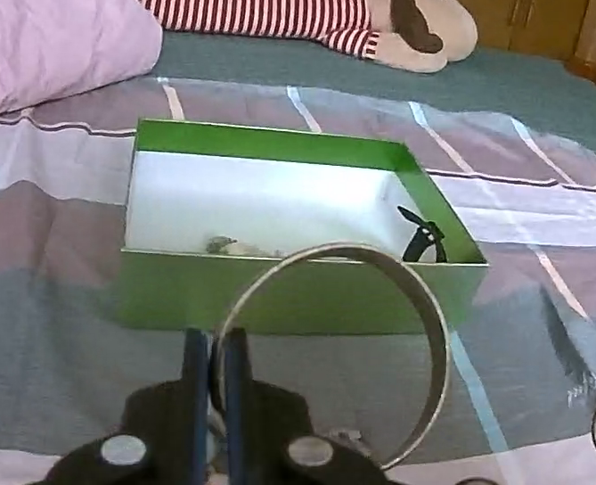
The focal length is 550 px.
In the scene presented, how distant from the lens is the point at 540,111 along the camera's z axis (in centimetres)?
106.4

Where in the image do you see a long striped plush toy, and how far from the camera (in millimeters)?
(301, 0), 1058 millimeters

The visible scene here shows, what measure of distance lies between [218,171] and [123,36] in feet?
1.027

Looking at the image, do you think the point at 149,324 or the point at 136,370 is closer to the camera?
the point at 136,370

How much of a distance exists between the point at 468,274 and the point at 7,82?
53.8 centimetres

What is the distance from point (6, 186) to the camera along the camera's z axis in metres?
0.472

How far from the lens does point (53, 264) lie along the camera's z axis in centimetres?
40.6

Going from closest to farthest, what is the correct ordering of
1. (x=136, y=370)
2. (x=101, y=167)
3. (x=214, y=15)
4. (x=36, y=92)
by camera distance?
1. (x=136, y=370)
2. (x=101, y=167)
3. (x=36, y=92)
4. (x=214, y=15)

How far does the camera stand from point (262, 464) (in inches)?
3.19

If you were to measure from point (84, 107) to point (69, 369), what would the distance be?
0.427 metres

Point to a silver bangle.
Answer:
(436, 343)

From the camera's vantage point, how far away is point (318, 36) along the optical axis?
108.4cm

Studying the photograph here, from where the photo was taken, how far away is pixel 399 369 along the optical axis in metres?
0.401

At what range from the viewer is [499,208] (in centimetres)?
65.2

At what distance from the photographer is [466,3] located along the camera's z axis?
4.661 ft

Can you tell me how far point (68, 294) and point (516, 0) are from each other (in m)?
1.563

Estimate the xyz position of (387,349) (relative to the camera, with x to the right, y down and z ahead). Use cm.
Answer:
(7.1, 8.2, 41.8)

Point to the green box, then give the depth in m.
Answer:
(301,303), 0.389 m

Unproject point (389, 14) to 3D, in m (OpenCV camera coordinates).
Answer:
(0.206, -0.474, 1.080)

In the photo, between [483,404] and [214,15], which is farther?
[214,15]
